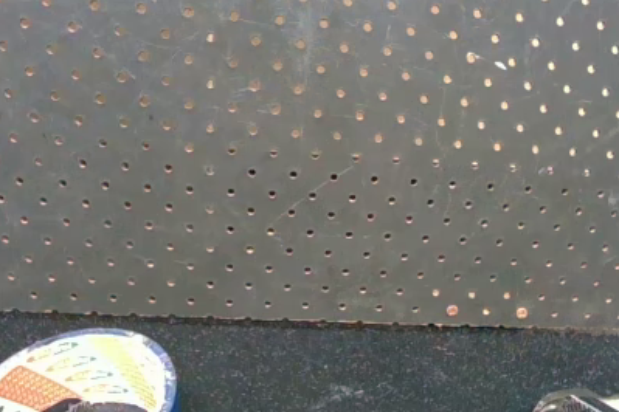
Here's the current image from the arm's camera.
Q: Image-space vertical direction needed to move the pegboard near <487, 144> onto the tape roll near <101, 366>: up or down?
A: Down
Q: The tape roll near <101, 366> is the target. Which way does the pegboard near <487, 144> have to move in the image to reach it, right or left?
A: Left
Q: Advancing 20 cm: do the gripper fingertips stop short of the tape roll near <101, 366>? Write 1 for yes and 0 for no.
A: 0
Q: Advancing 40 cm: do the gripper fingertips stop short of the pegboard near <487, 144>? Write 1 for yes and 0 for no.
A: 0
